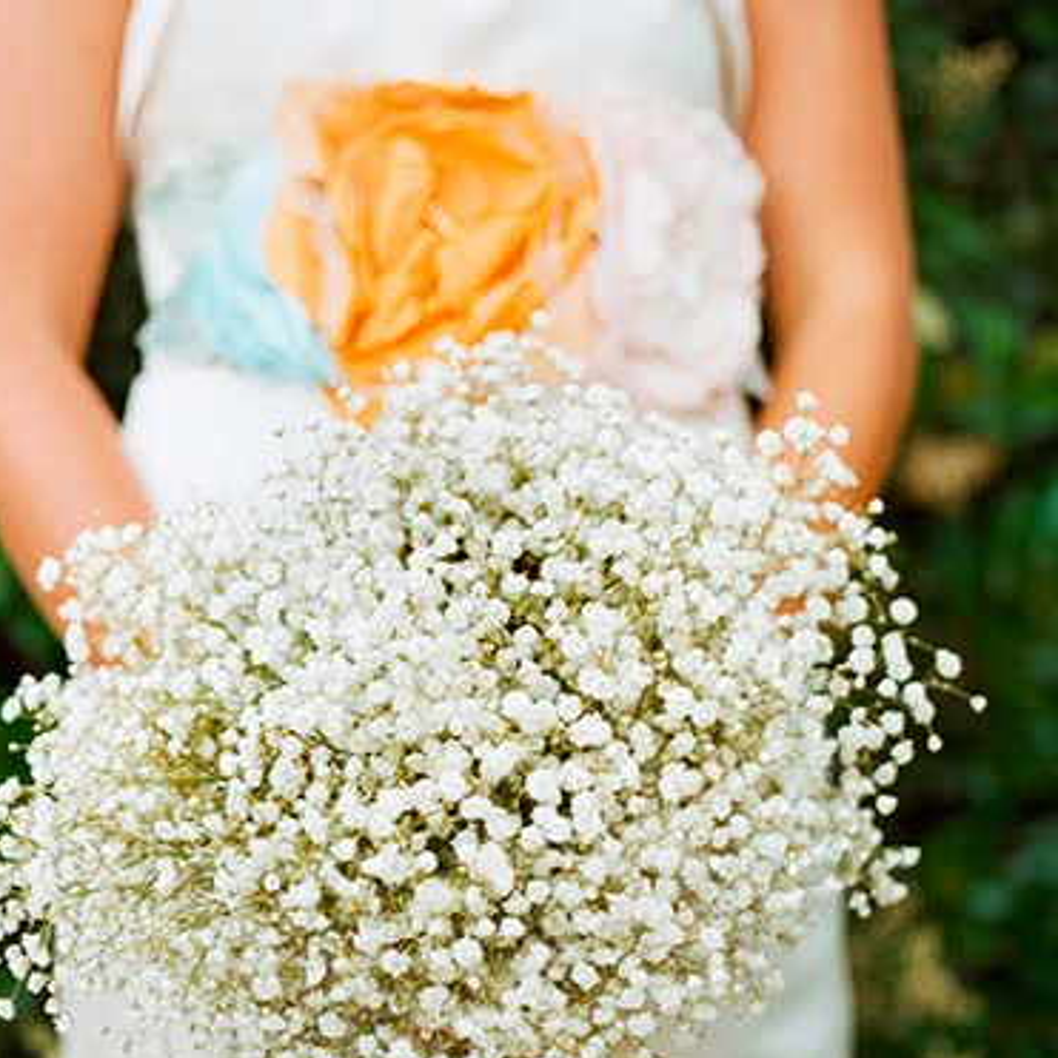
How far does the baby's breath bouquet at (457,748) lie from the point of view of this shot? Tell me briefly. The range from the camera to the baby's breath bouquet at (457,748) is 1.04 metres.
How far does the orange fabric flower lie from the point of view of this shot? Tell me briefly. The orange fabric flower has a depth from the camera of 1.24 metres.
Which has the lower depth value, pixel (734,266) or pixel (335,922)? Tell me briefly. Comparing pixel (734,266) and pixel (335,922), the smaller distance from the camera belongs to pixel (335,922).
